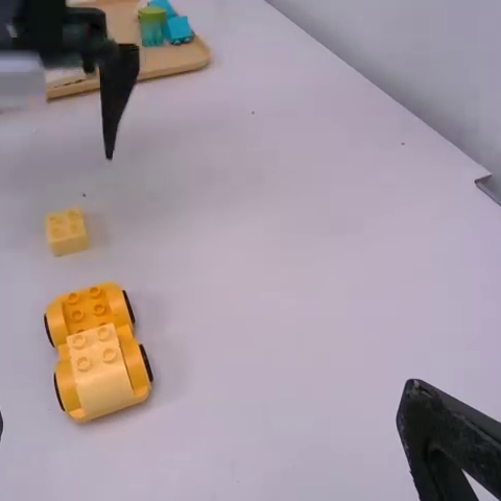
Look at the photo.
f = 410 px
Test: the block at (65,227) width greater than 20 mm? Answer yes or no.
Answer: yes
Work out how far the block at (65,227) is from the camera's viewpoint.
Answer: 351 mm
